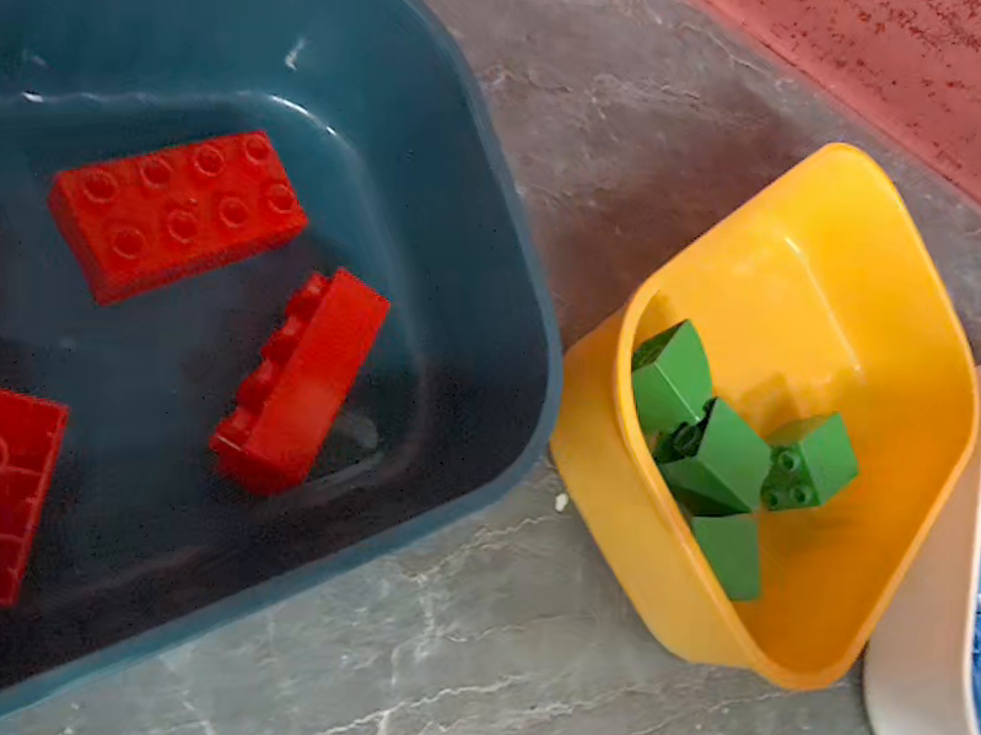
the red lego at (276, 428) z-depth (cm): 23.8
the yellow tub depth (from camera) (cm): 46.8
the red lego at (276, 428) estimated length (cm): 6.8
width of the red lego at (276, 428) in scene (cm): 2.7
